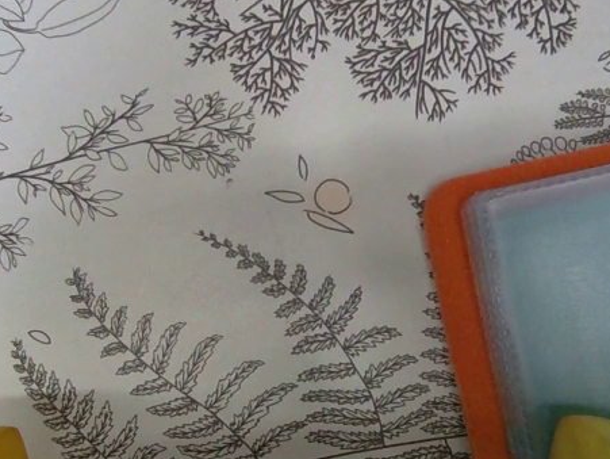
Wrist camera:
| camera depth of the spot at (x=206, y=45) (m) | 0.112 |
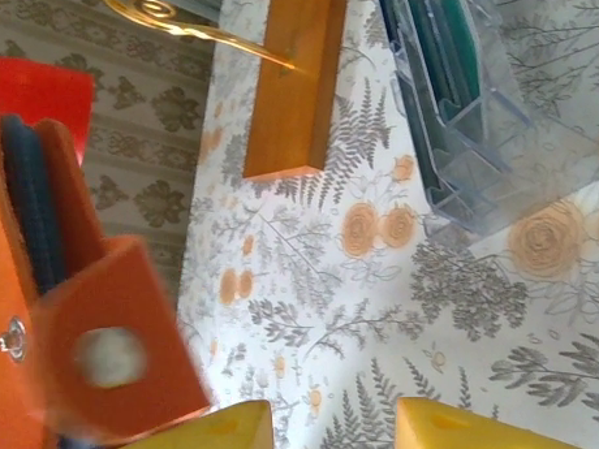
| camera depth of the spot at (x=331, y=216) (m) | 0.401 |
